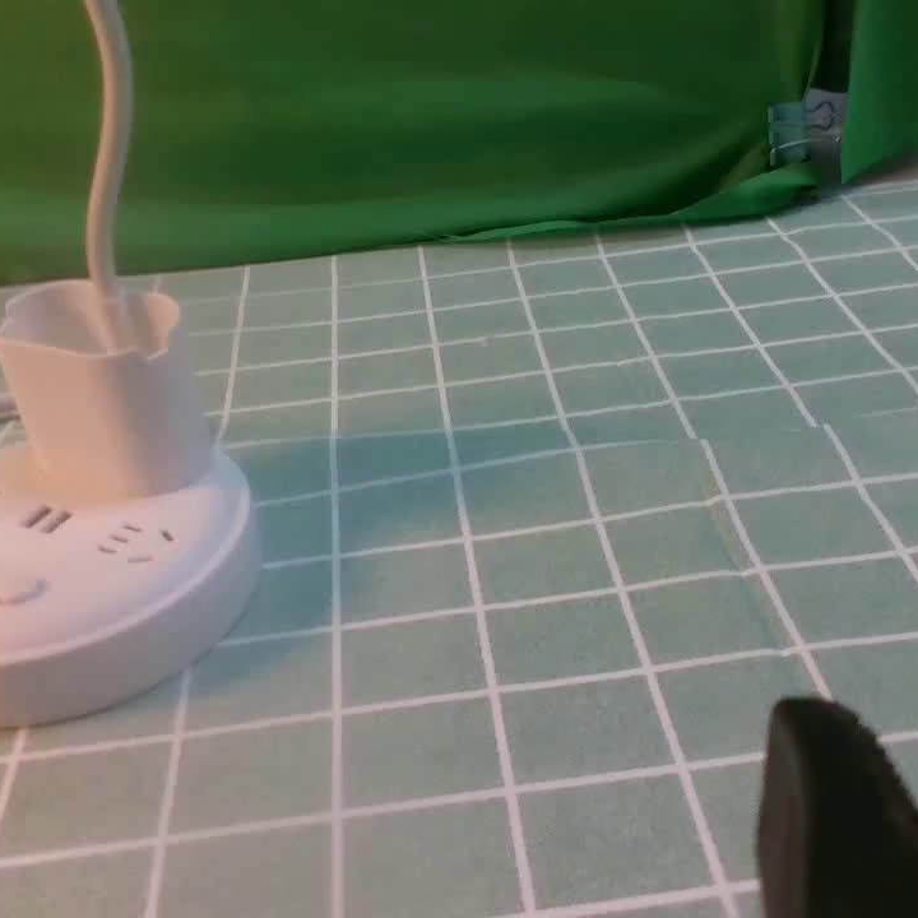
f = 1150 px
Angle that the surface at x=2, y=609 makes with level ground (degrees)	8°
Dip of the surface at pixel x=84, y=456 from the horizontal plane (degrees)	83°
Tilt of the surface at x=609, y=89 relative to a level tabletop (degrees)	88°
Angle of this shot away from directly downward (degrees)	56°
